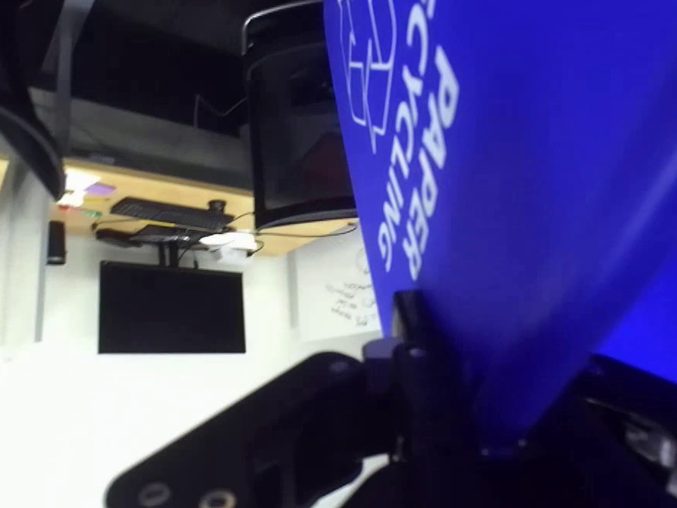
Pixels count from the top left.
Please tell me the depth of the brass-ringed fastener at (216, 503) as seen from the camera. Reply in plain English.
Somewhere near 3.4 inches.
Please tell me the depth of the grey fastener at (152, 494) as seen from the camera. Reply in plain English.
Somewhere near 3.3 inches.
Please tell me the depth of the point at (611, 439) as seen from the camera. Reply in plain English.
Somewhere near 3.6 inches.
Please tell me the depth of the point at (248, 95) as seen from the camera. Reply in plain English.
Somewhere near 66.5 inches.
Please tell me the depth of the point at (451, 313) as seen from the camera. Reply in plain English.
Somewhere near 5.0 inches.
